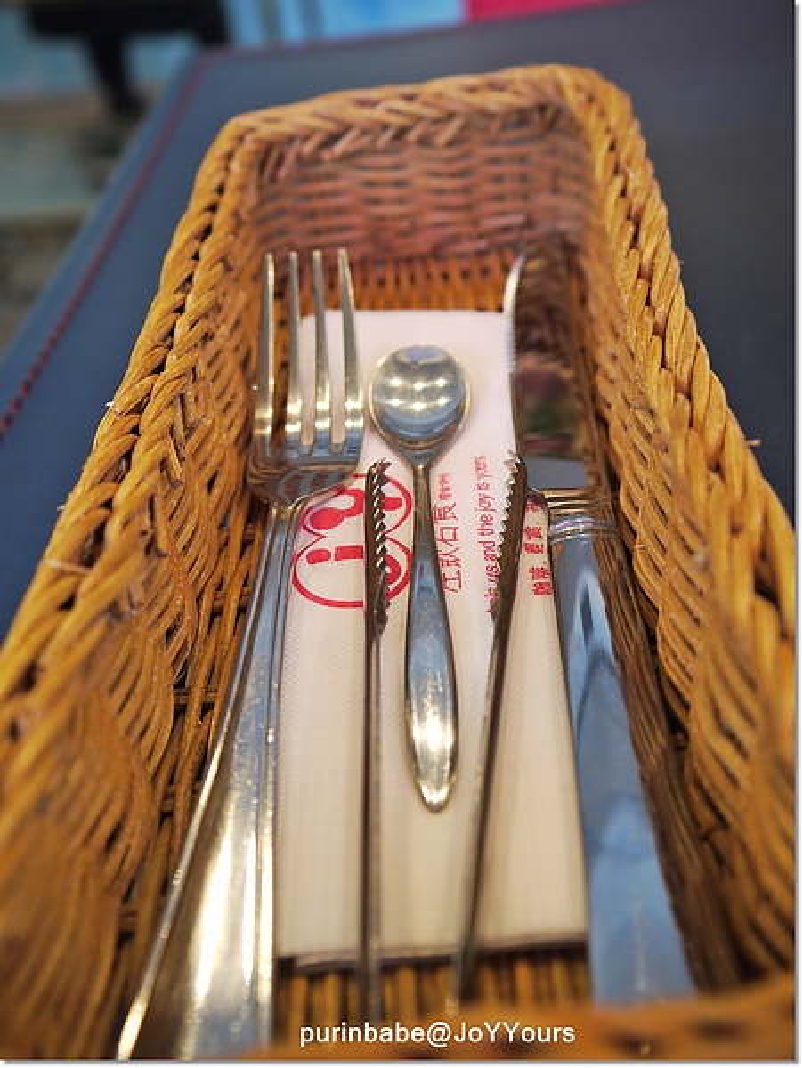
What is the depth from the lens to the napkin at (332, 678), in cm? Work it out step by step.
Edge pixels: (432, 313), (428, 959)
True span across the line of sight ≈ 14.9 cm
Span in the image = √((432 - 428)² + (959 - 313)²) = 646 px
Focal length ≈ 990 px
Distance from the camera = focal length × true span / span in the image = 990 × 14.9 / 646 = 22.8 cm
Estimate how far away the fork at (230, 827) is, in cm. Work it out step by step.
Edge pixels: (342, 248), (189, 1058)
True span across the line of sight ≈ 17.9 cm
Span in the image = √((342 - 189)² + (1058 - 248)²) = 824 px
Distance from the camera = focal length × true span / span in the image = 990 × 17.9 / 824 = 21.5 cm
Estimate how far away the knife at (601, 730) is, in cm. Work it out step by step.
Edge pixels: (516, 257), (644, 1001)
True span across the line of sight ≈ 17.7 cm
Span in the image = √((644 - 516)² + (1001 - 257)²) = 755 px
Distance from the camera = focal length × true span / span in the image = 990 × 17.7 / 755 = 23.2 cm
